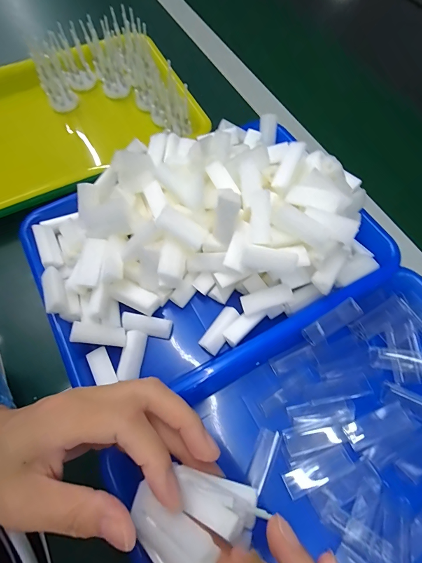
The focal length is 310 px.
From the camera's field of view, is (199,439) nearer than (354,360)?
Yes

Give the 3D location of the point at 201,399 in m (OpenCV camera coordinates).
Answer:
(-0.009, 0.104, 0.274)

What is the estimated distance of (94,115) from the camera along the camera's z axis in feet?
1.431

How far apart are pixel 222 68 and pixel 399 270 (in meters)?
1.698

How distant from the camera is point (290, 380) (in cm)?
28.1

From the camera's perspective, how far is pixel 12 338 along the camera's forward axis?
0.321 meters

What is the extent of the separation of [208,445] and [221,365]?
92 mm

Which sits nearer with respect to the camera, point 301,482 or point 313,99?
point 301,482

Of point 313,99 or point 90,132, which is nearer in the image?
point 90,132

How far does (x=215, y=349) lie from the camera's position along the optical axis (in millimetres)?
290

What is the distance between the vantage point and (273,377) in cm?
28.4

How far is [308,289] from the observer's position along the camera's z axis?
0.973 feet

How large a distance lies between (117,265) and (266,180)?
0.164m

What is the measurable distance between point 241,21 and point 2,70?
4.871ft

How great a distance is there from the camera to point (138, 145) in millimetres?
332

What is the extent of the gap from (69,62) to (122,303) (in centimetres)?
35.7

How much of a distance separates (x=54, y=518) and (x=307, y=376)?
8.28 inches

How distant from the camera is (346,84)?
1.642 meters

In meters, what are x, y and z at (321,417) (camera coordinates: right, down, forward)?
(0.095, 0.116, 0.265)

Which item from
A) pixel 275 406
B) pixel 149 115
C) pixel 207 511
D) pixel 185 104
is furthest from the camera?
pixel 149 115

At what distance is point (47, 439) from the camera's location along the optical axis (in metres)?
0.157

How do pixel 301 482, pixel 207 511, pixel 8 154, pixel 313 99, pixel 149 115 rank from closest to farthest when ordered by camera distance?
1. pixel 207 511
2. pixel 301 482
3. pixel 149 115
4. pixel 8 154
5. pixel 313 99

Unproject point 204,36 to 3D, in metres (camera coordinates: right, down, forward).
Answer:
(-0.032, -1.121, 1.414)
